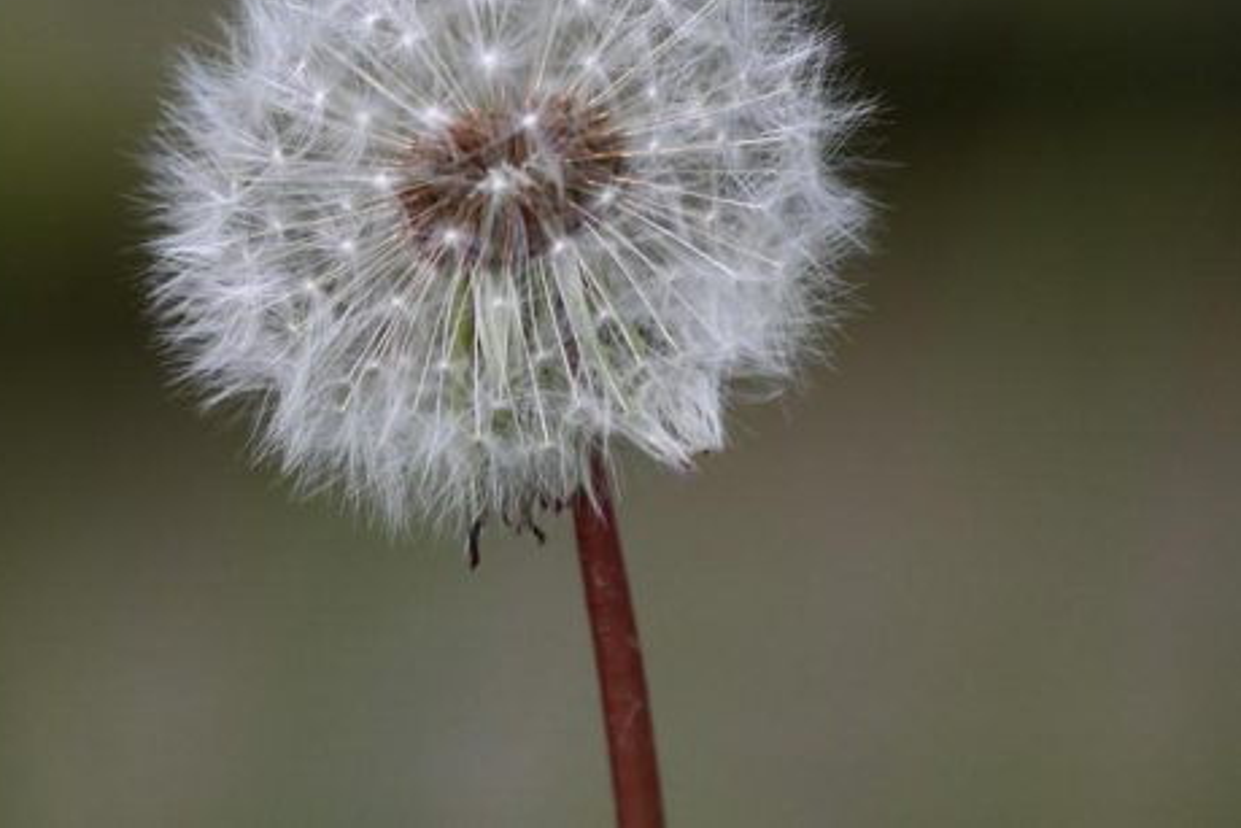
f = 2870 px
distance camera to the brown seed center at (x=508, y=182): 6.2 in.
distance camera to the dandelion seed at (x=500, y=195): 6.2 in.
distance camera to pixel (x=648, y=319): 6.4 in.
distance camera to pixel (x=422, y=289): 6.4 in.
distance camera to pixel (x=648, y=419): 6.2 in.
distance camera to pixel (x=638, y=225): 6.5 in.
